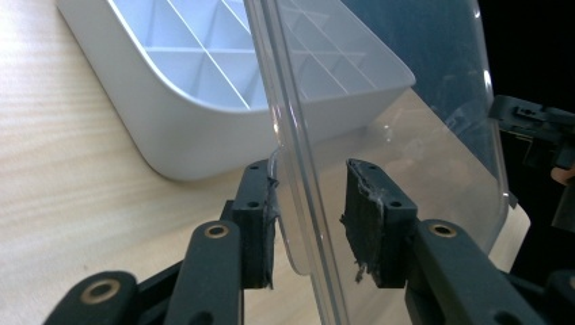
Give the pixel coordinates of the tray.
column 202, row 127
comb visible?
no
